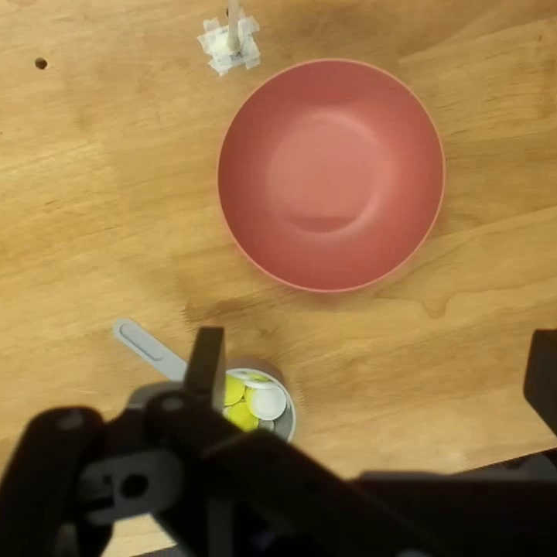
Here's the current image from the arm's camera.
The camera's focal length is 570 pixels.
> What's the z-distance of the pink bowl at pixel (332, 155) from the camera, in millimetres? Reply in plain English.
In camera coordinates, the pink bowl at pixel (332, 155) has a depth of 471 millimetres.
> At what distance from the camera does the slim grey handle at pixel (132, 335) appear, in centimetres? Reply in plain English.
Seen from the camera, the slim grey handle at pixel (132, 335) lies at a depth of 44.4 centimetres.
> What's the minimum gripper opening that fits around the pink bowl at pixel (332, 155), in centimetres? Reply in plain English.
The pink bowl at pixel (332, 155) is approximately 16.8 centimetres in width.
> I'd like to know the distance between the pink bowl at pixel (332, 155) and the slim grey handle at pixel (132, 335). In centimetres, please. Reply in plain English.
Between the pink bowl at pixel (332, 155) and the slim grey handle at pixel (132, 335), the distance is 21.8 centimetres.
